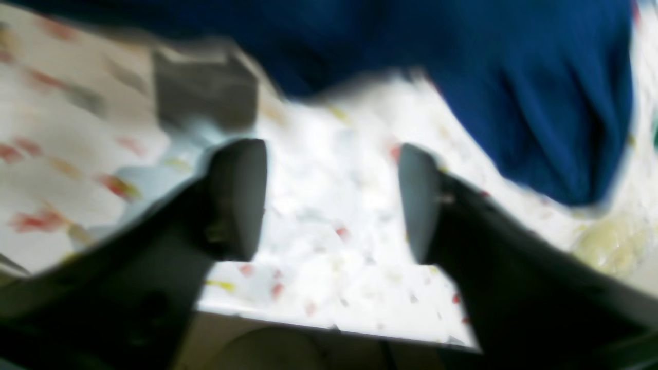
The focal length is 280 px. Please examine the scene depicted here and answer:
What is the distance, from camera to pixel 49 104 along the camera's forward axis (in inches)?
4.39

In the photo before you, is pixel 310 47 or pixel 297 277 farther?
pixel 297 277

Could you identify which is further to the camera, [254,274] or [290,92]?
[254,274]

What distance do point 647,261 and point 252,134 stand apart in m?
0.430

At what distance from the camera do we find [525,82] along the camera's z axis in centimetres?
14.7

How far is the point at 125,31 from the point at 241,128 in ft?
0.181

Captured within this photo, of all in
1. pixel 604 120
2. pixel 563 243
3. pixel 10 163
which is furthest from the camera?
pixel 563 243

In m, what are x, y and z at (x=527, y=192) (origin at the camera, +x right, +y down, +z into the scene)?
(0.142, 0.005, 0.202)

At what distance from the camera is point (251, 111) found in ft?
0.430

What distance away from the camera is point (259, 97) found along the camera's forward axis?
0.423 feet

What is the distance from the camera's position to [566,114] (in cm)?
15.2

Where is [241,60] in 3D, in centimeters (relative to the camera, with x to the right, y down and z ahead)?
(-3.8, -5.3, 12.0)

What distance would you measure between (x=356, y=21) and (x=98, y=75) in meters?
0.107

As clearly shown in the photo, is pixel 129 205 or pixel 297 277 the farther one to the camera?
pixel 297 277

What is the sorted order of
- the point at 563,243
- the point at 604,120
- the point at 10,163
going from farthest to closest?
the point at 563,243 > the point at 604,120 > the point at 10,163

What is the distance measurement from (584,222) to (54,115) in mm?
351

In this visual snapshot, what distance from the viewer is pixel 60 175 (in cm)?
12.5

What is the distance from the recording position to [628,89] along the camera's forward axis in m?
0.157

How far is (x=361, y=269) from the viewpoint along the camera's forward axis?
201 millimetres

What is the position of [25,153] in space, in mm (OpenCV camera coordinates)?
(-129, -14, 118)

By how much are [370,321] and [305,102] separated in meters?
0.185

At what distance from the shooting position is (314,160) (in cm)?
15.1

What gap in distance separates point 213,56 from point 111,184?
0.078m
